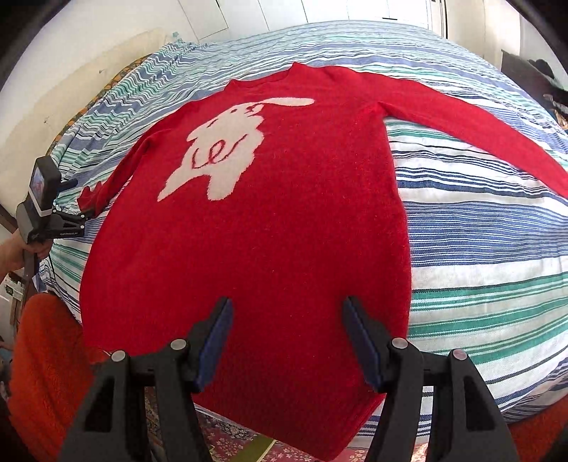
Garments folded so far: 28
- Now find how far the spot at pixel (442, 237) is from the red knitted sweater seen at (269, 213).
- 12.2 cm
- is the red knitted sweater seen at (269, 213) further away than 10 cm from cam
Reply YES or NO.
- YES
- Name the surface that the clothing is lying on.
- A bed with a striped cover
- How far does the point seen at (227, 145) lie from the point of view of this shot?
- 22.5 cm
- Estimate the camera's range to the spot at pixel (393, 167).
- 14.6 cm
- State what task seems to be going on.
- Someone seems to be spreading out or folding a red sweater on a bed using handheld grippers.
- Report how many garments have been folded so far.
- So far, 28 garments have been folded.
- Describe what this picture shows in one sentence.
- A red sweater with a pale animal-like design lies spread out on a striped bedspread, with black gripper fingers in the foreground and another handheld gripper holding its sleeve at the left.
